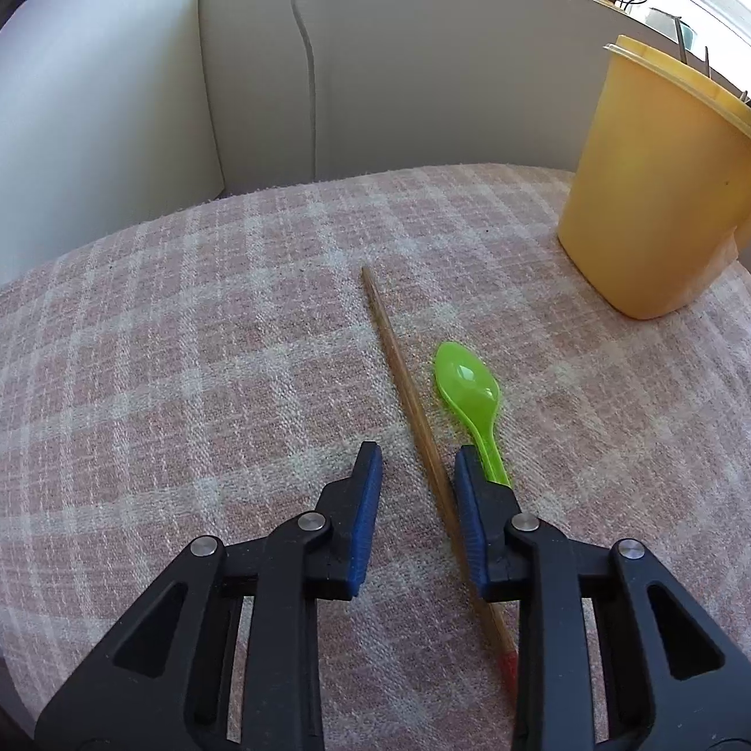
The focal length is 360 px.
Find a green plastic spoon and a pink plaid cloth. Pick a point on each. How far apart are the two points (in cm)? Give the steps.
Green plastic spoon: at (469, 385), depth ≈ 13.1 cm
Pink plaid cloth: at (183, 359), depth ≈ 12.3 cm
Offset in the image plane ≈ 11.5 cm
Depth offset = 13.1 − 12.3 = 0.8 cm
Total distance = √(offset in the image plane² + depth offset²) = √(11.5² + 0.8²) = 11.5 cm
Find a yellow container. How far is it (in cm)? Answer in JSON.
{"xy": [668, 197], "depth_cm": 10.5}
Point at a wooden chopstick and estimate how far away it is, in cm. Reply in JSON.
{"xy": [408, 399], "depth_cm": 12.7}
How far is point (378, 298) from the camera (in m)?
0.149
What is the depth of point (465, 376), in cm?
13.2
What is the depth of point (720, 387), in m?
0.156
